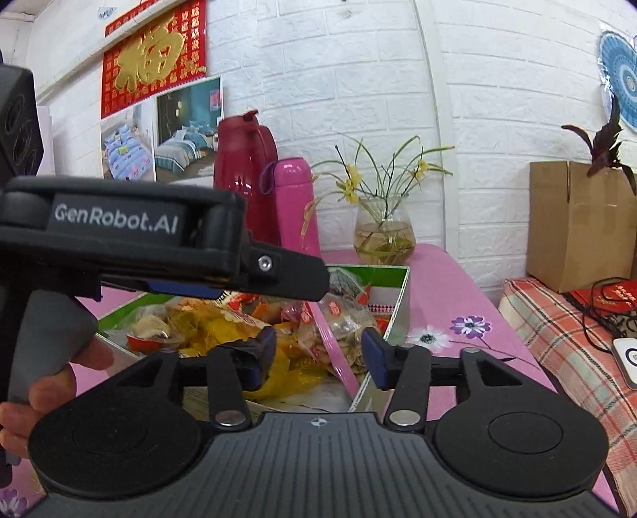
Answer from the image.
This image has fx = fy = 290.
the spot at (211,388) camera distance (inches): 2.6
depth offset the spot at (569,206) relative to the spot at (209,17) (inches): -4.1
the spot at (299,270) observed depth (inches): 4.3
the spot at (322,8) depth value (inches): 18.2
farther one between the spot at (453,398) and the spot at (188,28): spot at (188,28)
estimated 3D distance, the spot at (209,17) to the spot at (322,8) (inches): 10.6
